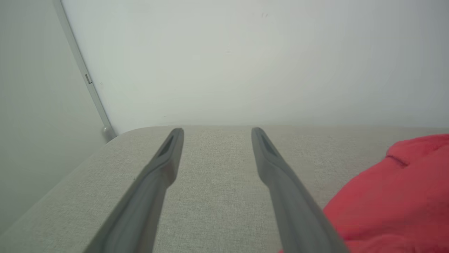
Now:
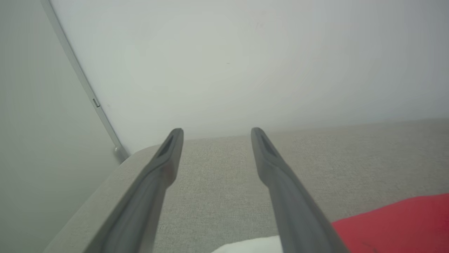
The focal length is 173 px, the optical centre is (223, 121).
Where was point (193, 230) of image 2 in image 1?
[175, 212]
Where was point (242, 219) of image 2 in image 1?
[227, 205]
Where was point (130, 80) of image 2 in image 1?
[125, 58]
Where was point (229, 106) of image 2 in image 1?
[225, 96]
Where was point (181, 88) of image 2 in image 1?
[178, 71]
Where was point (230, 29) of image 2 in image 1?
[234, 15]
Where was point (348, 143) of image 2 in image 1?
[341, 141]
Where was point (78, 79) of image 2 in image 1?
[70, 51]
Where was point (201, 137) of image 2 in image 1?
[194, 124]
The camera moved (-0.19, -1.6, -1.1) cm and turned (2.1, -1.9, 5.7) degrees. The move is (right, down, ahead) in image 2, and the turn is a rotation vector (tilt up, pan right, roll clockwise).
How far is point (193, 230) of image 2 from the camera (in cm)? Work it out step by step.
Same point in image 1: (175, 212)
Lens distortion: small
Without the rotation = (175, 212) rotated by (-2.1, 1.9, -5.7) degrees = (190, 224)
Parallax in y = 224 − 230 = -6 px, too small to triangulate
Depth by eye ≈ 23.5 cm
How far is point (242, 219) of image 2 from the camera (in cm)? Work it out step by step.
Same point in image 1: (227, 205)
Lens distortion: small
Without the rotation = (227, 205) rotated by (-2.1, 1.9, -5.7) degrees = (242, 212)
Parallax in y = 212 − 219 = -7 px, too small to triangulate
Depth by eye ≈ 23.6 cm
